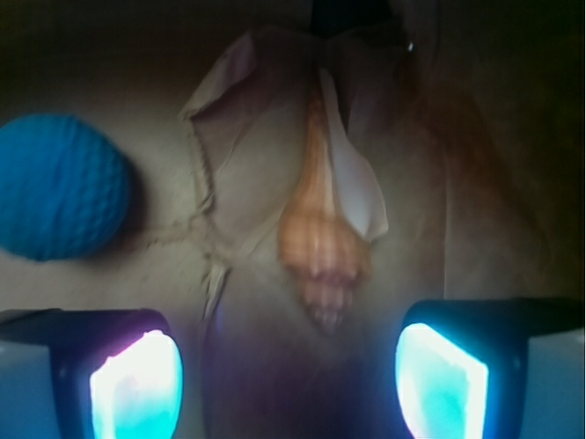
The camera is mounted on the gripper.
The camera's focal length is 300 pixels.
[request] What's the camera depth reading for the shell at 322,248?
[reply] Estimated at 3.4 inches.
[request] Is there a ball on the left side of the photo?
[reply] Yes, there is.
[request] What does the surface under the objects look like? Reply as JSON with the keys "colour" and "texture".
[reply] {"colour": "brownish", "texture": "creased"}
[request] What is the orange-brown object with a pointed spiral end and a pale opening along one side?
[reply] It is a spiral seashell.
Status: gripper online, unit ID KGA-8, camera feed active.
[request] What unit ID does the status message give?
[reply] The unit ID is KGA-8.
